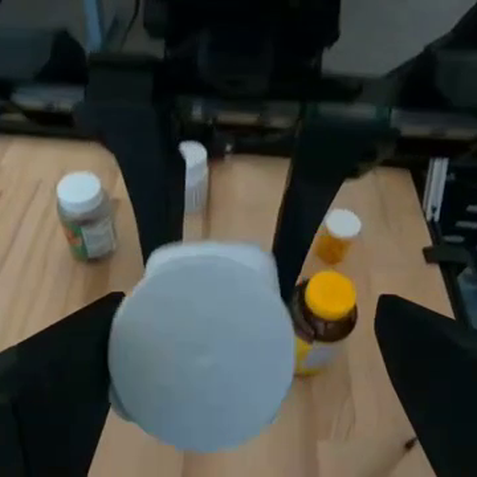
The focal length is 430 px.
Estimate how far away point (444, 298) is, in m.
0.572
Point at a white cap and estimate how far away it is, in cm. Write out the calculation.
Position in the image: (80, 187)
Edges: (57, 193), (101, 193)
Apparent size = 101 - 57 = 44 px
True size ≈ 5.0 cm
Distance from the camera = focal length * true size / apparent size = 430 * 5.0 / 44 = 48.9 cm
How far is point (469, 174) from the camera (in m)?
0.711
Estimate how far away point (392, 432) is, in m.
0.463
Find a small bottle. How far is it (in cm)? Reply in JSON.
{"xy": [86, 216], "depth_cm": 49.9}
